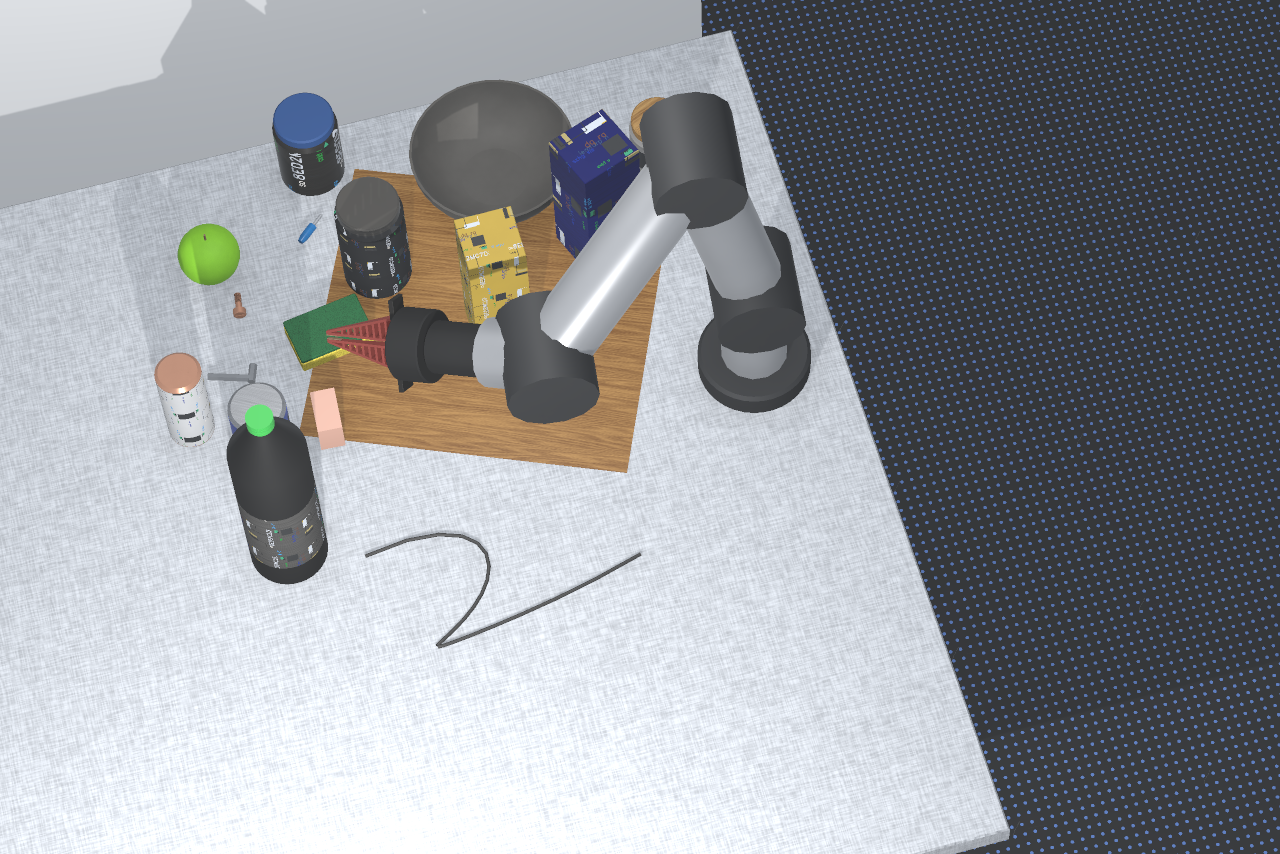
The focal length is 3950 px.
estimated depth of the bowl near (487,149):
4.70 m
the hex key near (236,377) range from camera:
4.55 m
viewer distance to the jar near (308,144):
4.58 m
